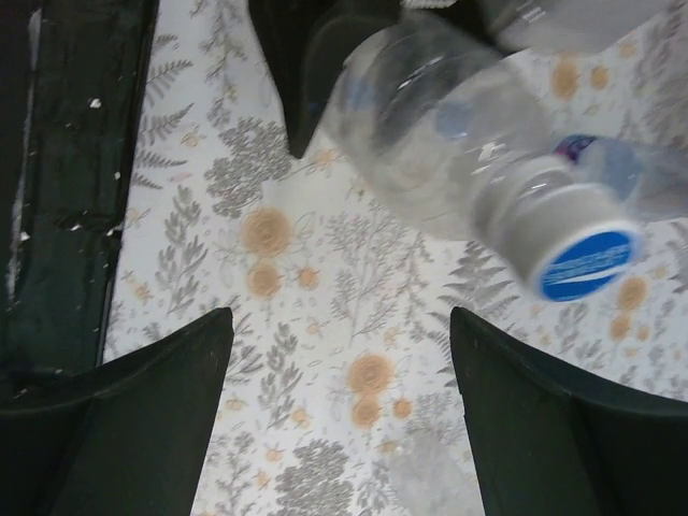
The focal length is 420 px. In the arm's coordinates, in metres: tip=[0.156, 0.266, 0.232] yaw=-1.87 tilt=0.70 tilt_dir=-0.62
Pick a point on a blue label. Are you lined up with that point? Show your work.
Blue label: at (591, 263)
Spot straight below the gripper: (277, 232)
Gap right in the picture ≈ 0.048 m
Gap up in the picture ≈ 0.028 m (measured parallel to the ground, though from here the point appears below the landing spot)
Picture right, in the arm's axes = (cos(yaw), sin(yaw)) = (cos(-1.87), sin(-1.87)) = (-0.295, -0.956)
Picture up, in the arm's axes = (-sin(yaw), cos(yaw)) = (0.956, -0.295)
Move = gap right · picture right + gap up · picture up = 0.048 · (-0.295, -0.956) + 0.028 · (0.956, -0.295) = (0.013, -0.054) m
Target = tip + move = (0.156, 0.266) + (0.013, -0.054) = (0.169, 0.212) m
Distance to move = √(0.013² + (-0.054)²) = 0.056 m
Lined up (within 0.02 m)? 0.056 ≥ 0.02, so no
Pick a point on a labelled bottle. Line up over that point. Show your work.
Labelled bottle: at (441, 126)
Spot straight below the gripper: (277, 232)
Gap right in the picture ≈ 0.023 m
Gap up in the picture ≈ 0.062 m
Picture right, in the arm's axes = (cos(yaw), sin(yaw)) = (cos(-1.87), sin(-1.87)) = (-0.295, -0.956)
Picture up, in the arm's axes = (-sin(yaw), cos(yaw)) = (0.956, -0.295)
Move = gap right · picture right + gap up · picture up = 0.023 · (-0.295, -0.956) + 0.062 · (0.956, -0.295) = (0.052, -0.040) m
Target = tip + move = (0.156, 0.266) + (0.052, -0.040) = (0.208, 0.226) m
Distance to move = √(0.052² + (-0.040)²) = 0.066 m
Lined up before the move (within 0.02 m)? 0.066 ≥ 0.02, so no
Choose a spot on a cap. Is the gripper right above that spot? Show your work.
Cap: at (572, 239)
Spot straight below the gripper: (277, 232)
Gap right in the picture ≈ 0.037 m
Gap up in the picture ≈ 0.036 m
Picture right, in the arm's axes = (cos(yaw), sin(yaw)) = (cos(-1.87), sin(-1.87)) = (-0.295, -0.956)
Picture up, in the arm's axes = (-sin(yaw), cos(yaw)) = (0.956, -0.295)
Move = gap right · picture right + gap up · picture up = 0.037 · (-0.295, -0.956) + 0.036 · (0.956, -0.295) = (0.024, -0.046) m
Target = tip + move = (0.156, 0.266) + (0.024, -0.046) = (0.180, 0.220) m
Distance to move = √(0.024² + (-0.046)²) = 0.052 m
Lined up (within 0.02 m)? 0.052 ≥ 0.02, so no
